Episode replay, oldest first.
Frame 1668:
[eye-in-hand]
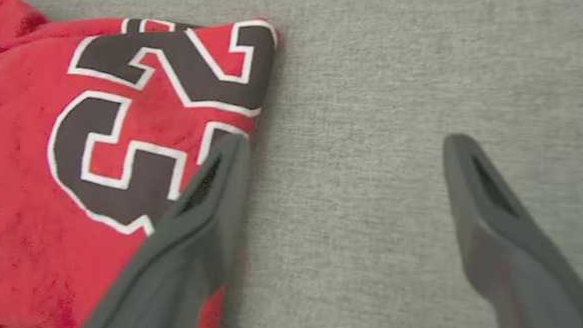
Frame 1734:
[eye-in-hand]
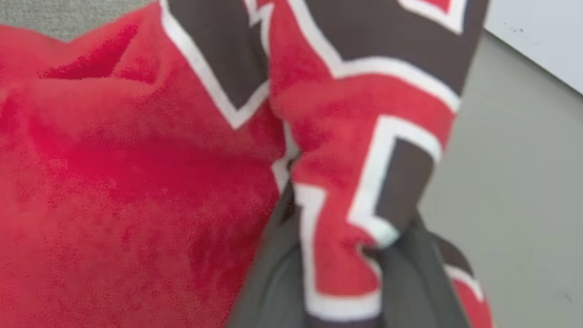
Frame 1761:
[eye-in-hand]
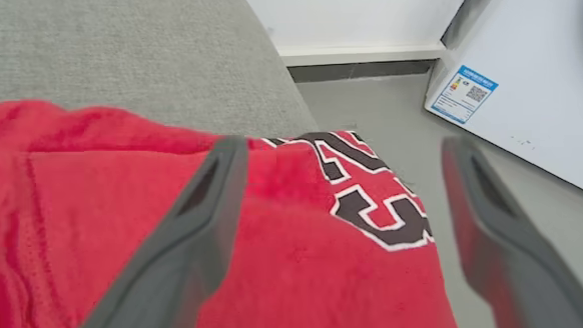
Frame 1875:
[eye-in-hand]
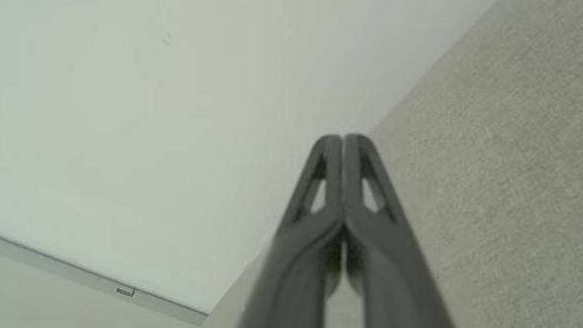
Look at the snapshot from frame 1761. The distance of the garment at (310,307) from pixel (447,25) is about 0.749 m.
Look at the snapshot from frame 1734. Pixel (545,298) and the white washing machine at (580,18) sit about 0.399 m from each other.
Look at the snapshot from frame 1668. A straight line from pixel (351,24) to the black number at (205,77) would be 0.060 m long.
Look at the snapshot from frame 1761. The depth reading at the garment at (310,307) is 0.187 m.
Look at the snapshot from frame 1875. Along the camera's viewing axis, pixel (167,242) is 1.013 m out.
